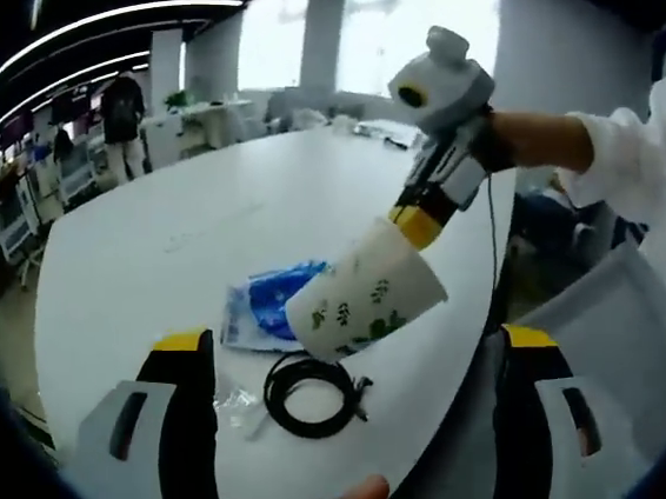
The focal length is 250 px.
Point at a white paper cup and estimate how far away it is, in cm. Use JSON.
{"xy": [381, 286], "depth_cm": 12.3}
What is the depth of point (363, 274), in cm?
12.8
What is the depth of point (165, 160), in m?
2.382
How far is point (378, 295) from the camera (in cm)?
12.3
